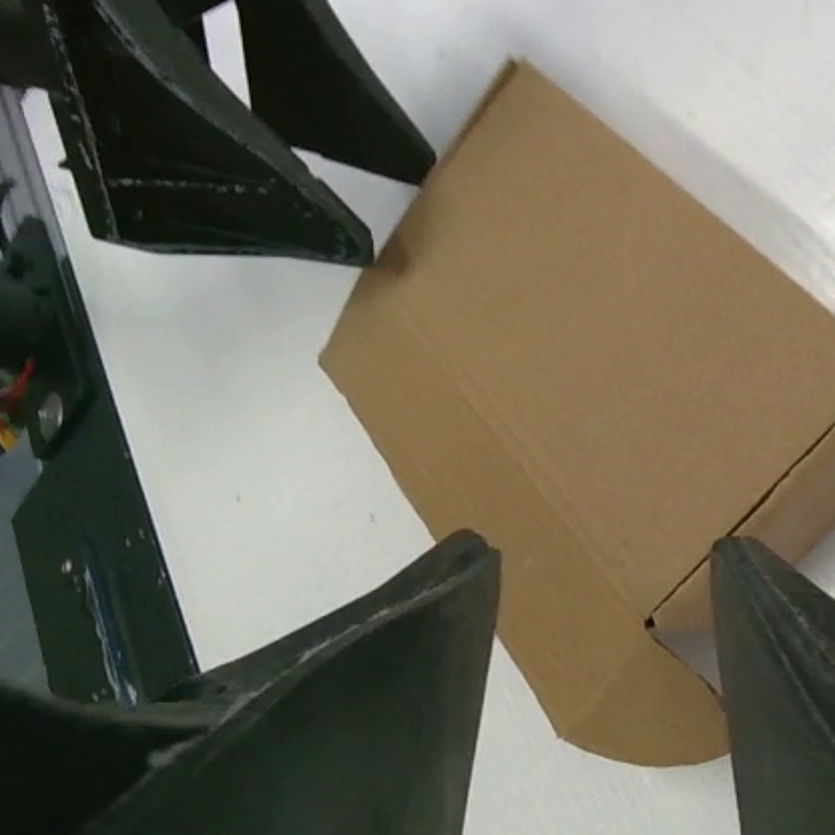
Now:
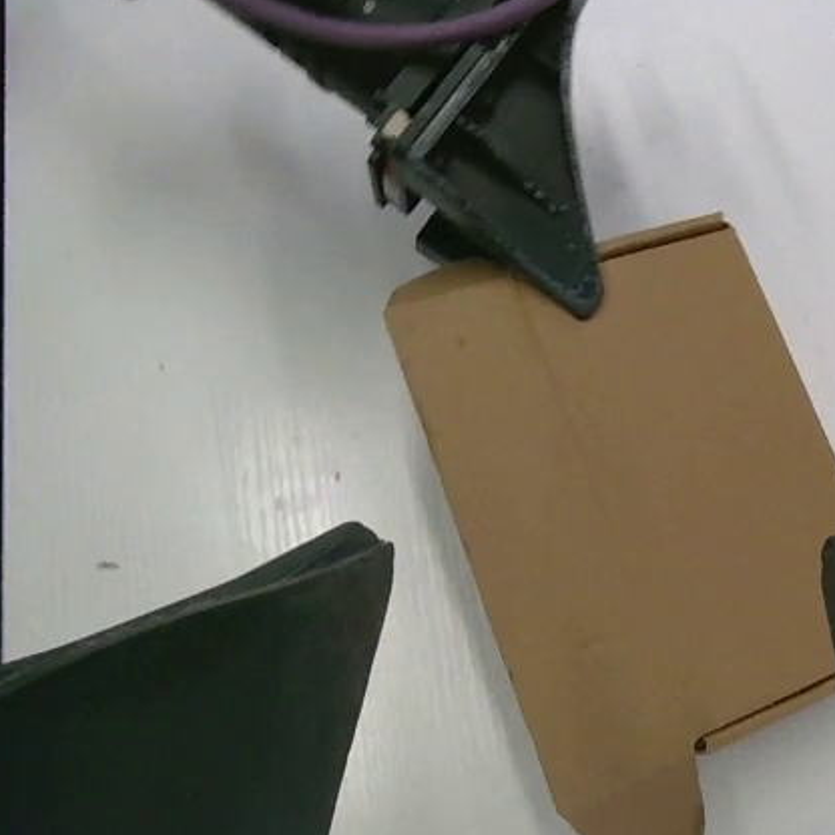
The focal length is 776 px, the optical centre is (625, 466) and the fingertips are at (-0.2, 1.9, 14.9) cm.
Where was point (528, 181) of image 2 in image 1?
[226, 182]
